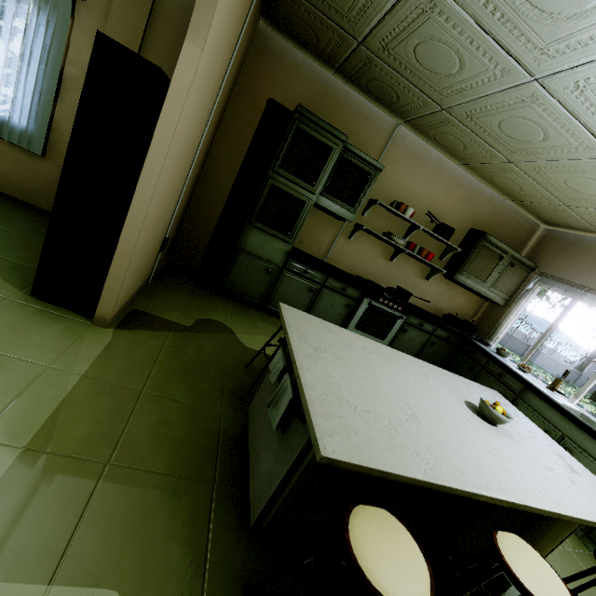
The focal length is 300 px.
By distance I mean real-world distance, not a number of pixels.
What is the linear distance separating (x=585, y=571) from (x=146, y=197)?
307 cm

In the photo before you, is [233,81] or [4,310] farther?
[233,81]

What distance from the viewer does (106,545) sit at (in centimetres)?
110

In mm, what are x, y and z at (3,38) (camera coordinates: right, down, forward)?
(-2786, -2451, 2816)

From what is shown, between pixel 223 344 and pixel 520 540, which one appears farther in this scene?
pixel 223 344

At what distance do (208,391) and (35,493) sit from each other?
1008 millimetres

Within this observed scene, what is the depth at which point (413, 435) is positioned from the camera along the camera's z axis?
123 centimetres

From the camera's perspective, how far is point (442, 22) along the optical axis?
1.92 meters

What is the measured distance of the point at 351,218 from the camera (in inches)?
148

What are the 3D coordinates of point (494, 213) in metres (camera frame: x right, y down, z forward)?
(2.88, -1.24, 4.38)

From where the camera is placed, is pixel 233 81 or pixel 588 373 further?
pixel 588 373

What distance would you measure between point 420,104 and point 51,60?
3.68m

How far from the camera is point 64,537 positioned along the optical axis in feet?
3.49

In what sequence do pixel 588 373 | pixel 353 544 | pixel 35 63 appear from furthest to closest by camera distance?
pixel 588 373 > pixel 35 63 > pixel 353 544

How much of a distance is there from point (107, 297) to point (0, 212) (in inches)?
76.8

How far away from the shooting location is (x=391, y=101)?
10.7ft

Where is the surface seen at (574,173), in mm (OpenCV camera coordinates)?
(2581, -1162, 2785)

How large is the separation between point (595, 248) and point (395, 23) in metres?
3.85

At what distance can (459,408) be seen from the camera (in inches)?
69.4

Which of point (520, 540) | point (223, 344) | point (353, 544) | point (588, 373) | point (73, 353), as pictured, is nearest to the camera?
point (353, 544)

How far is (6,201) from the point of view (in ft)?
10.3

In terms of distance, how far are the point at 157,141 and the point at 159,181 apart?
23 cm

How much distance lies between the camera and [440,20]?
191 centimetres
